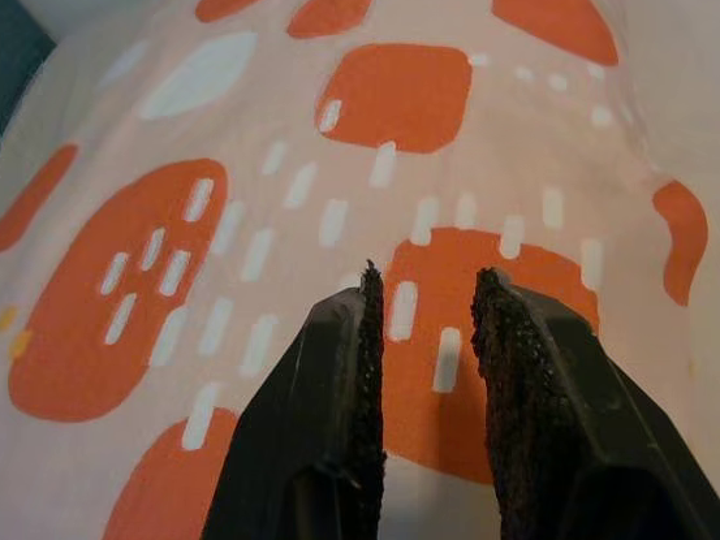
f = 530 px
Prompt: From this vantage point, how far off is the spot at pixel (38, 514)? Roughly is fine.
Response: 15 cm

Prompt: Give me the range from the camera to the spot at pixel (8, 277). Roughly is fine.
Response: 20 cm

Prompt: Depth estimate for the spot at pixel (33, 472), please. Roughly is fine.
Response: 15 cm

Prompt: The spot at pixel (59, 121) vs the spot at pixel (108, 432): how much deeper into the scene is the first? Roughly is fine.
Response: 52 cm

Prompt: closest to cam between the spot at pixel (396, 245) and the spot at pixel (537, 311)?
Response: the spot at pixel (537, 311)

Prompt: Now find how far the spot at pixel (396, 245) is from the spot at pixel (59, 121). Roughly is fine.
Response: 67 cm

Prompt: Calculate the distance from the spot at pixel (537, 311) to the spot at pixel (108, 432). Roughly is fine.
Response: 12 cm

